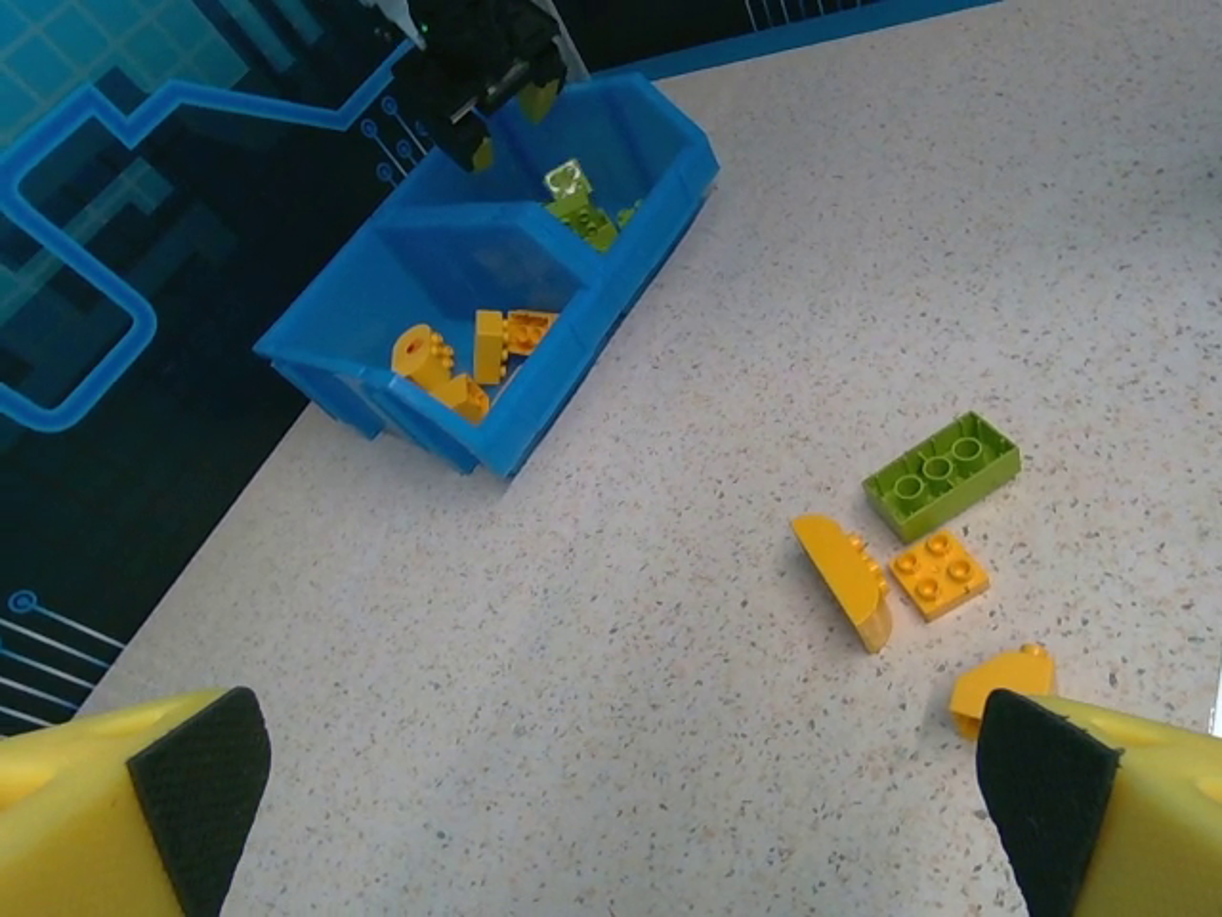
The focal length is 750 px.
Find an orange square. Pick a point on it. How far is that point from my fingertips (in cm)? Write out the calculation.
Where the fingertips would meet: at (621, 730), depth ≈ 9.3 cm
Orange square: at (936, 575), depth ≈ 33.1 cm
Forward = object depth - fingertip depth = 33.1 - 9.3 = 23.8 cm
Right of the fingertips ≈ 14.4 cm
Down from the fingertips ≈ 1.9 cm
Straight-line distance = √(forward² + right² + down²) = √(23.8² + 14.4² + 1.9²) = 27.9 cm
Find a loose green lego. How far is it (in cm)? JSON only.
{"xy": [940, 472], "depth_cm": 35.5}
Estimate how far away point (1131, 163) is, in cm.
42.8
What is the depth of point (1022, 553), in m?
0.328
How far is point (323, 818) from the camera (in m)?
0.421
